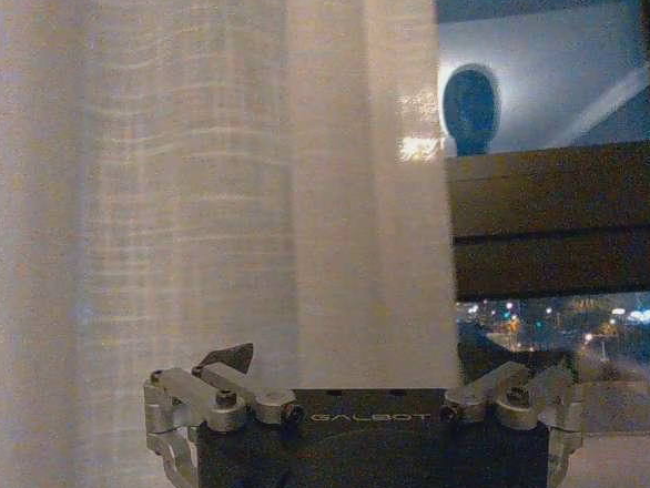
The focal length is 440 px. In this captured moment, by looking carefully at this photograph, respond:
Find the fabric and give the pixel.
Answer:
(344,201)

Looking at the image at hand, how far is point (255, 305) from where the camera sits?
9.21 inches

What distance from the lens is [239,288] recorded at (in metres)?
0.24

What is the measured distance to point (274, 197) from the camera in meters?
0.24

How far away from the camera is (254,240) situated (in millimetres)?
238

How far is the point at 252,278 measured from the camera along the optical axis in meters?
0.24

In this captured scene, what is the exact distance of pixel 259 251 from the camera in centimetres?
23.7
